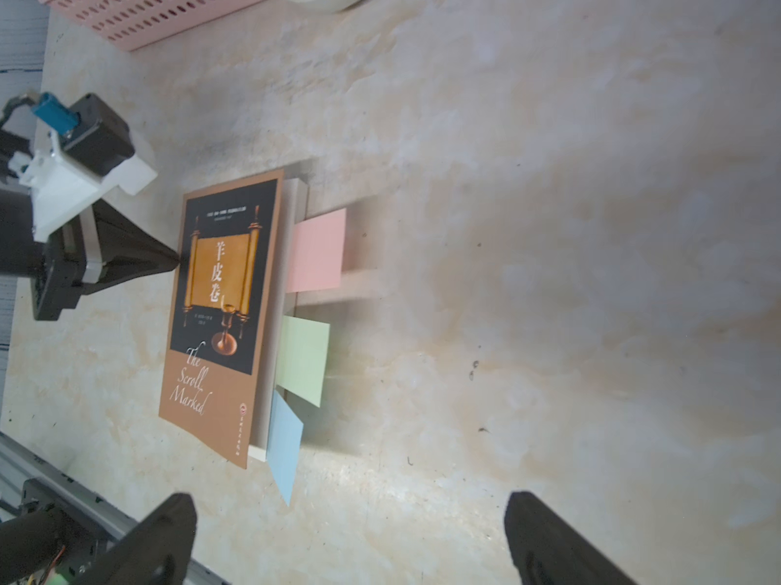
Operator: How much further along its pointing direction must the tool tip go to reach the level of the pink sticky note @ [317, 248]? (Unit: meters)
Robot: Approximately 0.174 m.
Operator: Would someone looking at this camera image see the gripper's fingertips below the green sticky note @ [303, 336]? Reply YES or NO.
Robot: YES.
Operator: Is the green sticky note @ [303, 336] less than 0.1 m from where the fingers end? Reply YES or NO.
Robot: NO
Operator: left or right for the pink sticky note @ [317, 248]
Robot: Looks like left.
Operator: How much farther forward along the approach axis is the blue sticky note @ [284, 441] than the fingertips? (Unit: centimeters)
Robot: Around 10.2 cm forward.
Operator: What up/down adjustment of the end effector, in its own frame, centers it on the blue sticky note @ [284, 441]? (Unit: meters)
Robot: The TCP, moving up or down in the end effector's frame to center on the blue sticky note @ [284, 441], needs to go 0.096 m down.
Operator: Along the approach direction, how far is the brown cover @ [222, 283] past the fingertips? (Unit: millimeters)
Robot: Around 180 mm to go.
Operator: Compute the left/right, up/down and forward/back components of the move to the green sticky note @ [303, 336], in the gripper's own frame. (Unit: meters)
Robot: It's 0.036 m left, 0.040 m down and 0.142 m forward in the gripper's frame.
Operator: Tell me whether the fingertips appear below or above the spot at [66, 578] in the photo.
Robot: In the photo, the fingertips are above the spot at [66, 578].
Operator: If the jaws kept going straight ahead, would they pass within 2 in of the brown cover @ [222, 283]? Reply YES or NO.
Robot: NO
